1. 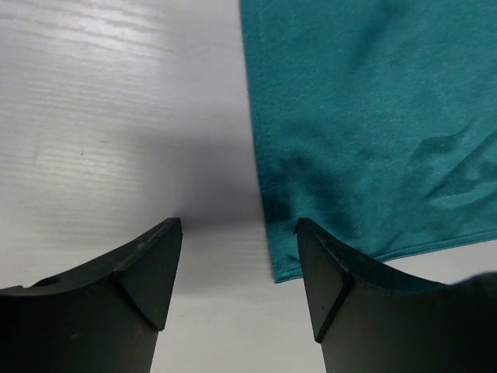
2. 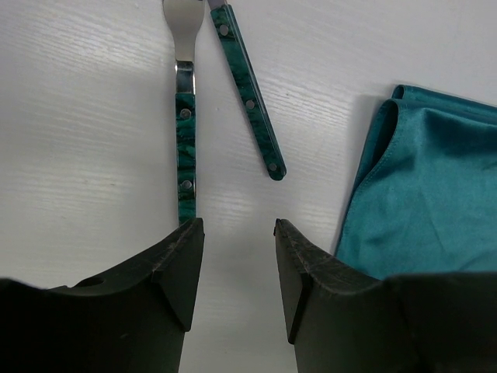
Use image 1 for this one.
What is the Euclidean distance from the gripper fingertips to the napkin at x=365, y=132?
7.6 cm.
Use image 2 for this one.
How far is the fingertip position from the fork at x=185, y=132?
7.6 cm.
